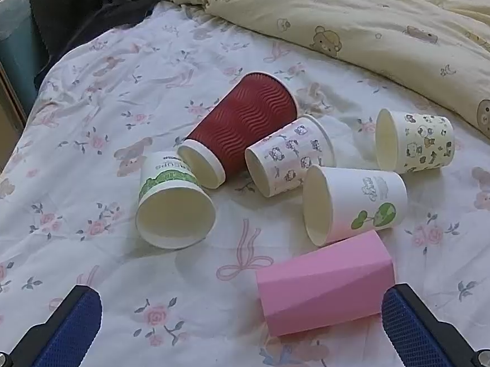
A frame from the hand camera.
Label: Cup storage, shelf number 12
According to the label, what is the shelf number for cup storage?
The shelf number for cup storage is 12.
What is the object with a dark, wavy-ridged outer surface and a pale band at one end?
It is a ribbed cup lying on its side.
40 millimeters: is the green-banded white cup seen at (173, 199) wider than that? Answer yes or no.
Yes.
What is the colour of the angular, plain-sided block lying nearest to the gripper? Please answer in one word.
Pink
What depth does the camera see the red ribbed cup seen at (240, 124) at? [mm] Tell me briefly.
About 356 millimeters from the camera.
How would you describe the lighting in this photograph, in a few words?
Dim, soft indoor lighting.
